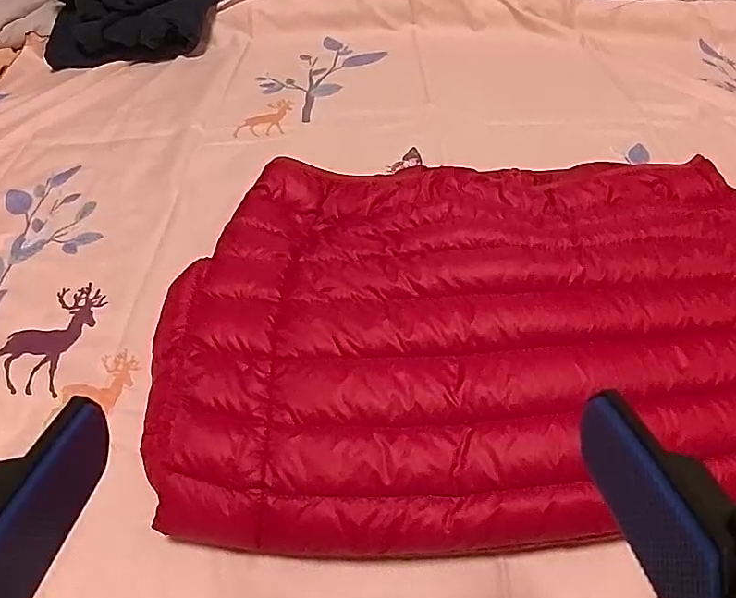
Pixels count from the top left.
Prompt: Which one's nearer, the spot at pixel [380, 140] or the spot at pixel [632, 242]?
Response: The spot at pixel [632, 242]

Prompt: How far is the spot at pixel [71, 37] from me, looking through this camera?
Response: Around 70.0 centimeters

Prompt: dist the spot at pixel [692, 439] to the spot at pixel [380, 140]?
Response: Around 40.8 centimeters

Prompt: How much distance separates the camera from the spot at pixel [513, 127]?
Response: Around 56.1 centimeters

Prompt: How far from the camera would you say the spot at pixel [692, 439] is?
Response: Around 24.6 centimeters

